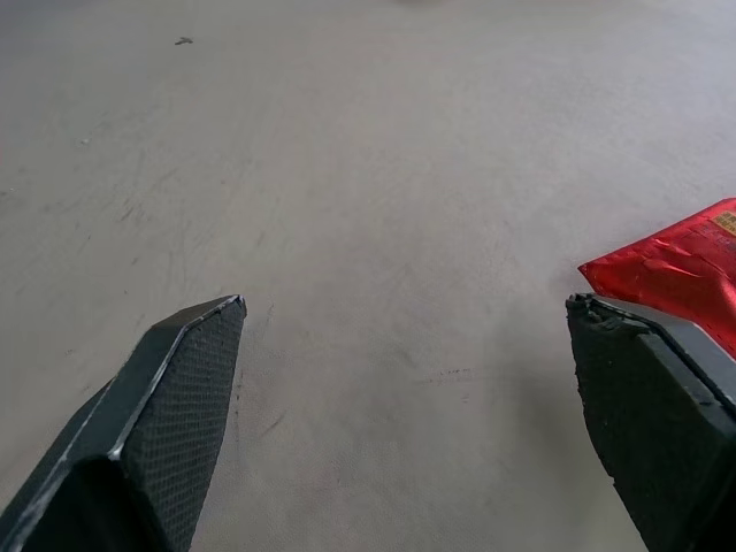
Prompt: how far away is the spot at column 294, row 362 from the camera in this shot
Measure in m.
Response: 0.108 m

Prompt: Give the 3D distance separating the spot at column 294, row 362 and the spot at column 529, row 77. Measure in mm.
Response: 161 mm

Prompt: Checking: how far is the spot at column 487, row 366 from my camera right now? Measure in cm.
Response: 10.8 cm

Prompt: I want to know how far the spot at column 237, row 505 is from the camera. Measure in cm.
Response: 8.9 cm

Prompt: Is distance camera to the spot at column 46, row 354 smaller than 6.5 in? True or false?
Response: true

